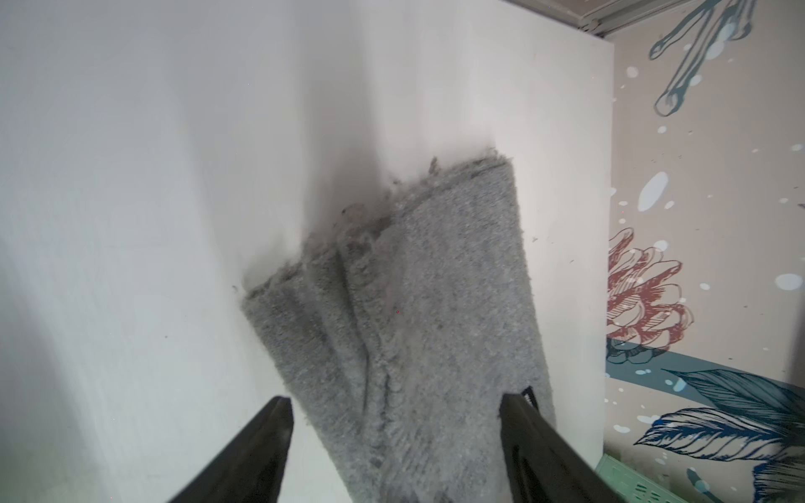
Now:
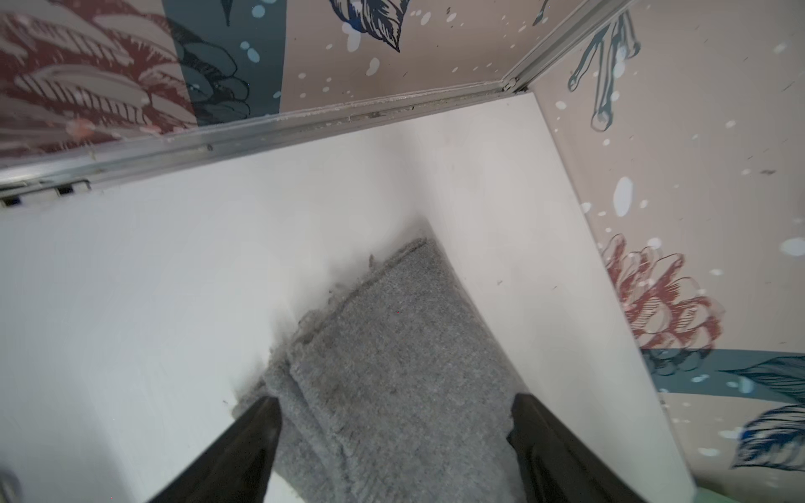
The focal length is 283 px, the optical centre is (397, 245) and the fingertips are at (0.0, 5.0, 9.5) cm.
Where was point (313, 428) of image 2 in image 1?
[354, 348]
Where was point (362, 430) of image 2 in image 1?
[410, 363]
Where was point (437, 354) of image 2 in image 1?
[488, 296]
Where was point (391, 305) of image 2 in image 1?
[458, 224]
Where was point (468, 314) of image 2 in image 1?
[523, 262]
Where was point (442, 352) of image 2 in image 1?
[493, 295]
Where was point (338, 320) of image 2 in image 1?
[407, 222]
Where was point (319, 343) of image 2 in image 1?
[388, 243]
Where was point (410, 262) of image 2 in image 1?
[488, 179]
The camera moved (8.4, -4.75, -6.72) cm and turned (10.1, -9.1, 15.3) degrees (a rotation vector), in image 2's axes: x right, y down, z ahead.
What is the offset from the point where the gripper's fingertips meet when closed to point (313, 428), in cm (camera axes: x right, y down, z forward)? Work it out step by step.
In image 1: (354, 348)
Lens distortion: small
Without the rotation = (354, 348) rotated by (-10.1, 9.1, -15.3) degrees = (435, 410)
Disparity in x = 435 - 313 = 122 px
Pixels from centre = 435 - 397 = 38 px
Depth = (focal length * move right - pixels from centre * move ahead) / disparity = (283 * 8.4 - 38 * (-6.72)) / 122 = (2377.2 - (-255.36)) / 122 = 2632.56 / 122 = 21.6 cm
Right of the camera: about -6.5 cm
Down from the camera: about 13.1 cm
From the fingertips = (right, down, depth) - fingertips = (-6.5, 13.1, 21.6) - (0.0, 5.0, 9.5) = (-6.5, 8.1, 12.1) cm
Would closing now pinch that exact spot? no
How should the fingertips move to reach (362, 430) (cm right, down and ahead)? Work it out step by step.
In image 1: (410, 363)
Lens distortion: small
Without the rotation = (410, 363) rotated by (-10.1, 9.1, -15.3) degrees = (501, 416)
Disparity in x = 501 - 362 = 139 px
Pixels from centre = 501 - 397 = 104 px
Depth = (focal length * move right - pixels from centre * move ahead) / disparity = (283 * 8.4 - 104 * (-6.72)) / 139 = (2377.2 - (-698.88)) / 139 = 3076.08 / 139 = 22.1 cm
Right of the camera: about -2.8 cm
Down from the camera: about 13.5 cm
From the fingertips = (right, down, depth) - fingertips = (-2.8, 13.5, 22.1) - (0.0, 5.0, 9.5) = (-2.8, 8.5, 12.6) cm
Would closing now pinch that exact spot? no
